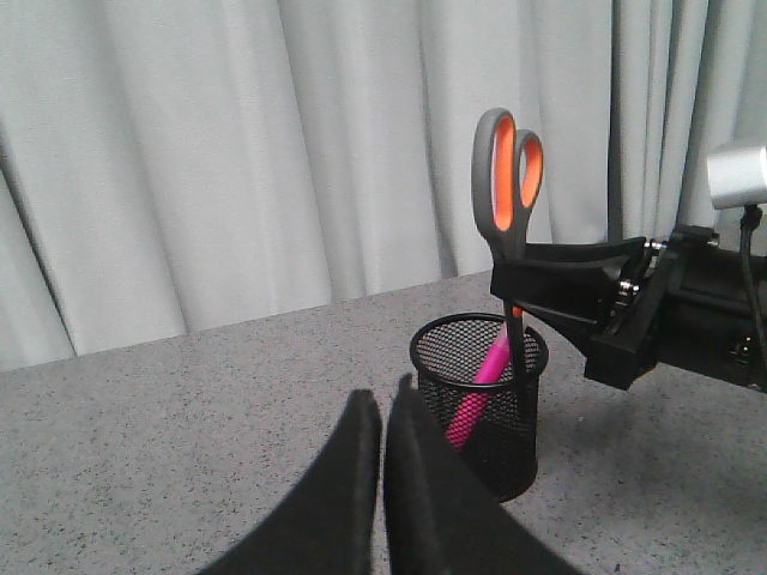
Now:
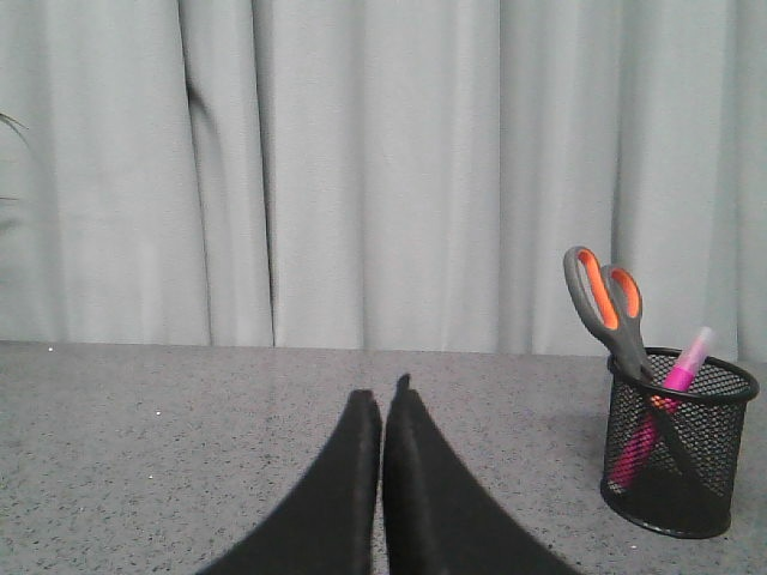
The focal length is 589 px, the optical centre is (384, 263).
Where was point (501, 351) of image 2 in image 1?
[336, 299]
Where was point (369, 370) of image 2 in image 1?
[194, 364]
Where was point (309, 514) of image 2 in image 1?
on the gripper
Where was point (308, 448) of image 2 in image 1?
[131, 506]
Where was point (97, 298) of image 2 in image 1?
out of view
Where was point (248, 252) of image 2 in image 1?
[6, 260]
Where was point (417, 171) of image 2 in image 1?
[203, 124]
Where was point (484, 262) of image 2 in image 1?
[301, 216]
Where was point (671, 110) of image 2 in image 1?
[470, 20]
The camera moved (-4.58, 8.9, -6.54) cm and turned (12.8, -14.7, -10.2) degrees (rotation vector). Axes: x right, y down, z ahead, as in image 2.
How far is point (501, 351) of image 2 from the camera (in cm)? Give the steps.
In image 1: (336, 299)
Lens distortion: small
Without the rotation = (336, 299) rotated by (-12.8, 14.7, 10.2) degrees = (471, 441)
Disparity in y = 441 − 351 = 90 px
Pixels from centre = 441 − 263 = 178 px
Depth = (focal length × move down − pixels from centre × move ahead) / disparity = (589 × 8.9 − 178 × (-6.54)) / 90 = (5242.1 − (-1164.12)) / 90 = 6406.22 / 90 = 71.2 cm
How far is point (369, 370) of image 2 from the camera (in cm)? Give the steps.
In image 1: (194, 364)
Lens distortion: small
Without the rotation = (194, 364) rotated by (-12.8, 14.7, 10.2) degrees = (318, 475)
Disparity in y = 475 − 370 = 105 px
Pixels from centre = 475 − 263 = 212 px
Depth = (focal length × move down − pixels from centre × move ahead) / disparity = (589 × 8.9 − 212 × (-6.54)) / 105 = (5242.1 − (-1386.48)) / 105 = 6628.58 / 105 = 63.1 cm
